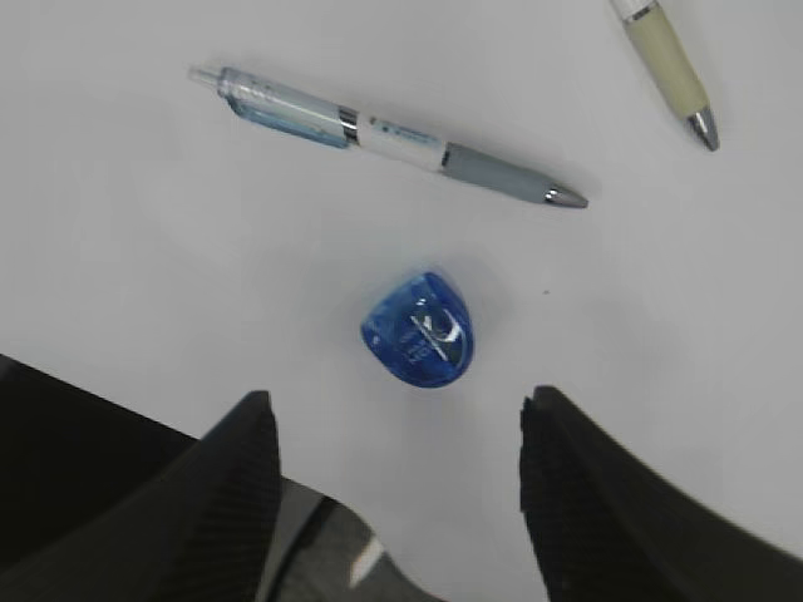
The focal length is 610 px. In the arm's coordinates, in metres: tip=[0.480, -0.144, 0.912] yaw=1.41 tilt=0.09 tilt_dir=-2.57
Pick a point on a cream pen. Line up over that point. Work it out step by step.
Cream pen: at (666, 57)
Spot straight below the gripper: (412, 231)
Offset right in the picture ≈ 0.085 m
Offset up in the picture ≈ 0.062 m
Picture right, in the arm's axes = (cos(yaw), sin(yaw)) = (cos(1.41), sin(1.41)) = (0.160, 0.987)
Picture up, in the arm's axes = (-sin(yaw), cos(yaw)) = (-0.987, 0.160)
Move = offset right · picture right + offset up · picture up = 0.085 · (0.160, 0.987) + 0.062 · (-0.987, 0.160) = (-0.048, 0.094) m
New position = tip + move = (0.480, -0.144) + (-0.048, 0.094) = (0.432, -0.050) m
Length of the move = √((-0.048)² + 0.094²) = 0.106 m
Lined up to begin with (within 0.02 m)? 0.106 ≥ 0.02, so no
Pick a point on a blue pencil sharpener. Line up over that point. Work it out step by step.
Blue pencil sharpener: at (419, 327)
Spot straight below the gripper: (412, 231)
Offset right in the picture ≈ 0.003 m
Offset up in the picture ≈ -0.032 m
Picture right, in the arm's axes = (cos(yaw), sin(yaw)) = (cos(1.41), sin(1.41)) = (0.160, 0.987)
Picture up, in the arm's axes = (-sin(yaw), cos(yaw)) = (-0.987, 0.160)
Move = offset right · picture right + offset up · picture up = 0.003 · (0.160, 0.987) + (-0.032) · (-0.987, 0.160) = (0.032, -0.002) m
New position = tip + move = (0.480, -0.144) + (0.032, -0.002) = (0.512, -0.146) m
Length of the move = √(0.032² + (-0.002)²) = 0.032 m
Lined up to begin with (within 0.02 m)? 0.032 ≥ 0.02, so no
